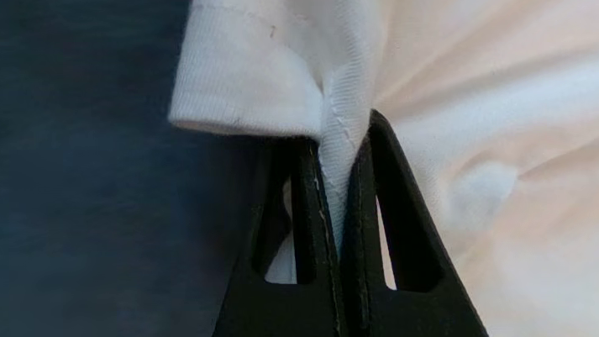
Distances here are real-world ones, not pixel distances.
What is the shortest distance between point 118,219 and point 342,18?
0.07 meters

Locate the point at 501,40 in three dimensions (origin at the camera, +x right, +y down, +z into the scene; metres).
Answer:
(0.055, -0.035, 0.148)

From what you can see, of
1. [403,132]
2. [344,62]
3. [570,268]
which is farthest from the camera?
[570,268]

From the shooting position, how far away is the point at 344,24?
11.3 cm

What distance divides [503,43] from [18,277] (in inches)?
5.47

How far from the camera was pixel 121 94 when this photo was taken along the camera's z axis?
125 mm

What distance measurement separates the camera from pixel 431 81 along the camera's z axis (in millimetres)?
144

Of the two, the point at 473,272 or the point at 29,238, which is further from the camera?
the point at 473,272

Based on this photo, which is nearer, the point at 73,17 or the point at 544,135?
the point at 73,17

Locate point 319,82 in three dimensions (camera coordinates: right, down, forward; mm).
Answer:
(4, -18, 116)

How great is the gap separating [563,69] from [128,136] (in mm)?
121

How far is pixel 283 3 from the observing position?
114 millimetres

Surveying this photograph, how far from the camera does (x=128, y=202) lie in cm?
13.6

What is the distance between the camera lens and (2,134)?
11.9cm

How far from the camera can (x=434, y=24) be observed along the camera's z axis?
0.440 feet

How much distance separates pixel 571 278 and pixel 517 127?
0.06 m

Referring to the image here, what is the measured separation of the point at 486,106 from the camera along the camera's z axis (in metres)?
0.15

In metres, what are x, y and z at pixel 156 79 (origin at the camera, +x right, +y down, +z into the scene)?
(-0.034, -0.021, 0.127)

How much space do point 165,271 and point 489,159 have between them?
93 mm

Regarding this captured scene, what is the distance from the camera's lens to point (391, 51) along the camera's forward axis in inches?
5.21

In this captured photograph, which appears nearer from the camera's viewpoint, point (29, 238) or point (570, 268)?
point (29, 238)

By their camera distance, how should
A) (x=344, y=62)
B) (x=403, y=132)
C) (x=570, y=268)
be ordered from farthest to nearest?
(x=570, y=268) → (x=403, y=132) → (x=344, y=62)
